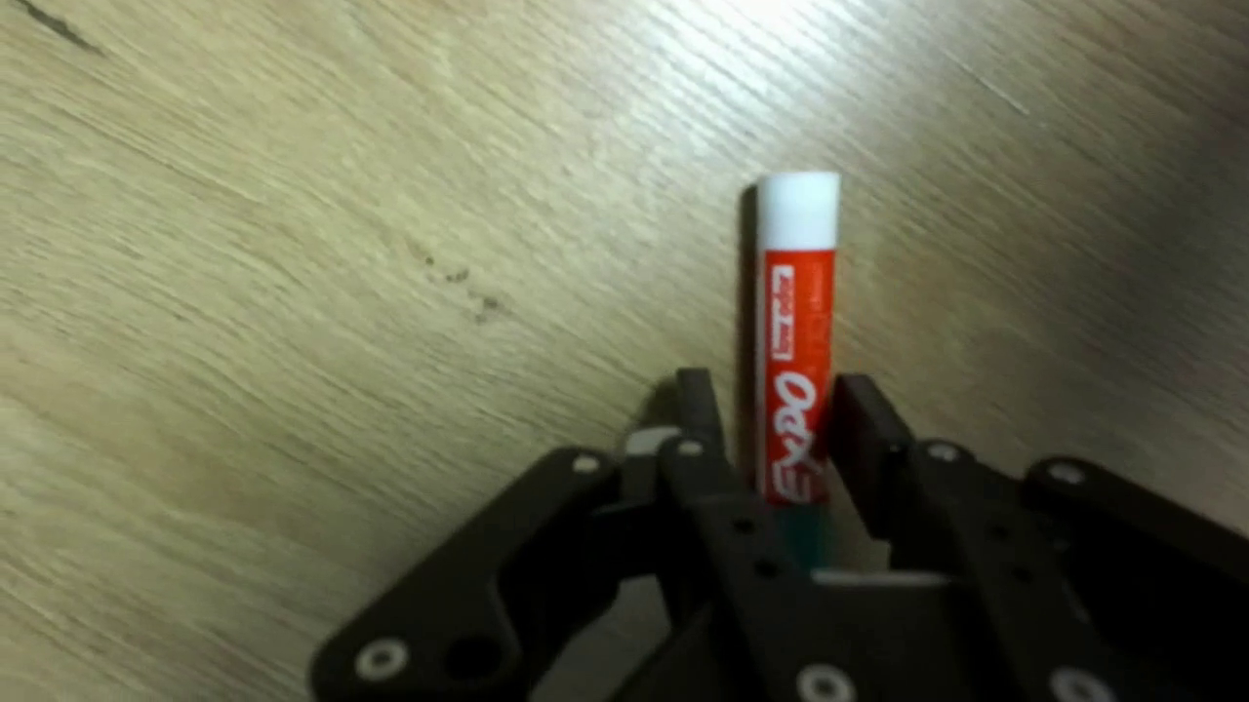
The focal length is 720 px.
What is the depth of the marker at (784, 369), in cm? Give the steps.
True size ≈ 1.8 cm
Edges: (756, 369), (830, 370)
Size in the image = √((830 − 756)² + (370 − 369)²) = 74 px
Depth = focal length × true size ÷ size in the image = 720 × 1.8 ÷ 74 = 17.5 cm
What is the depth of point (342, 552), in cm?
19.2
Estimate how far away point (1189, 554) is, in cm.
9.9
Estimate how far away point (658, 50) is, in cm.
17.3
